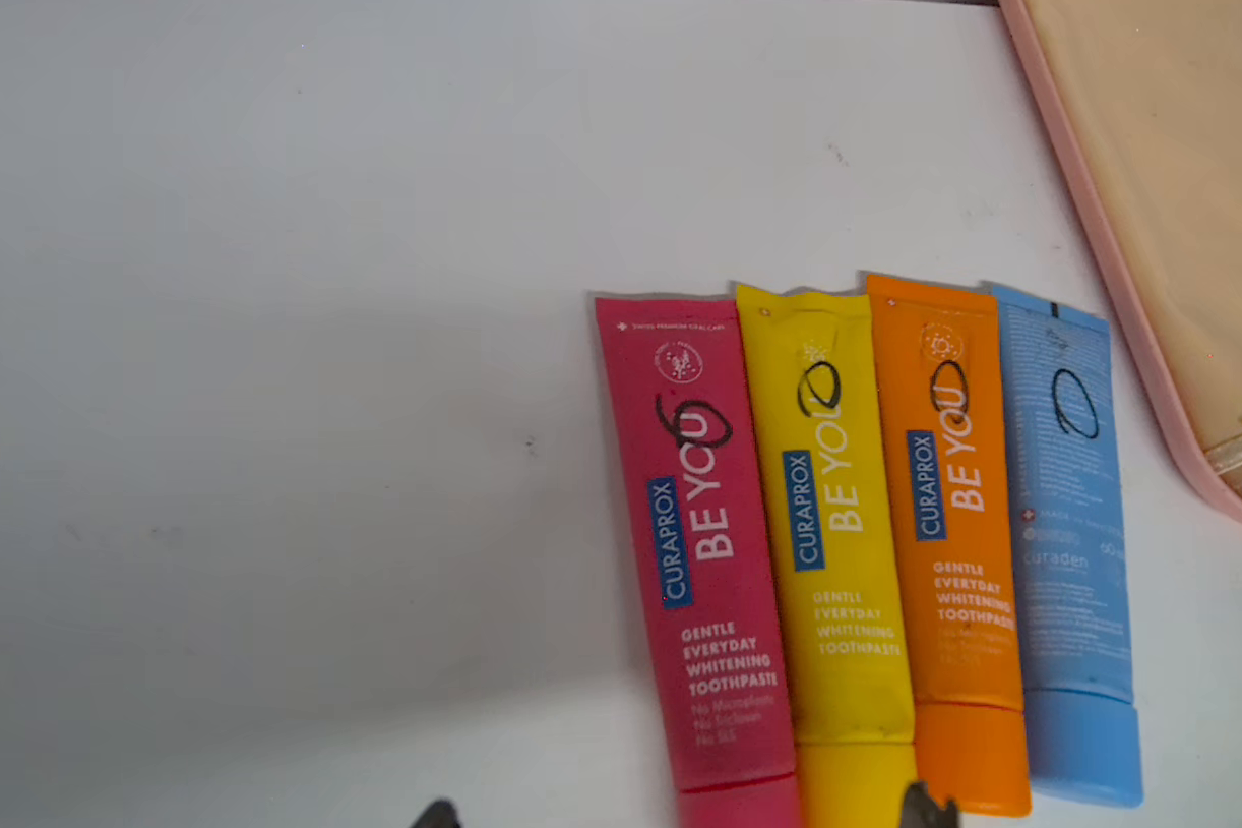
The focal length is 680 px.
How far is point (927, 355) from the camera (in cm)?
21.3
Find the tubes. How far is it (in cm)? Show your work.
Location: (847, 559)
Endpoints: (775, 578), (895, 562)
Size in pixels = √((895 − 775)² + (578 − 562)²) = 121 px
Real size ≈ 3.2 cm
Depth = focal length × real size / size in pixels = 680 × 3.2 / 121 = 18.0 cm
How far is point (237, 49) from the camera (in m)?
0.219
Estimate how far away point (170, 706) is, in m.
0.158
